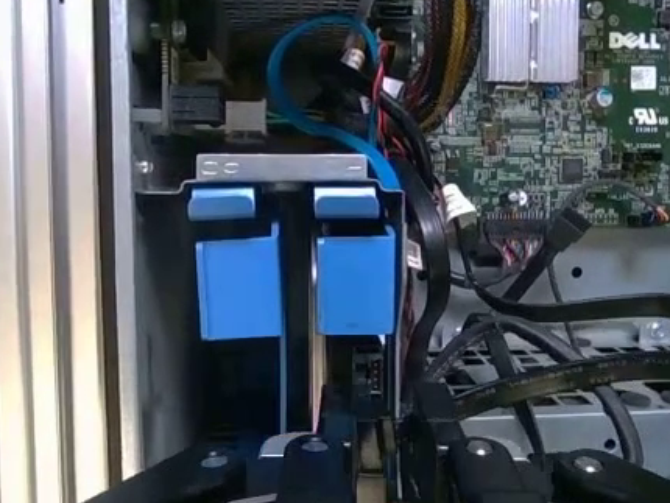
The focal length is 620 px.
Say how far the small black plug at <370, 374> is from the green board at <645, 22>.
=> approximately 23.7 centimetres
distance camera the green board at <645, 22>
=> approximately 29.3 centimetres
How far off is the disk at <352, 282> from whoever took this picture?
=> approximately 16.2 centimetres
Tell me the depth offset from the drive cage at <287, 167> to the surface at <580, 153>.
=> approximately 14.2 centimetres
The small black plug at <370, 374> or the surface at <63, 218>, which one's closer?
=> the small black plug at <370, 374>
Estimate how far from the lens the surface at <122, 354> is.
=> approximately 15.0 centimetres
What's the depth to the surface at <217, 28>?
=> approximately 19.1 centimetres
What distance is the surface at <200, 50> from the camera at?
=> approximately 18.1 centimetres
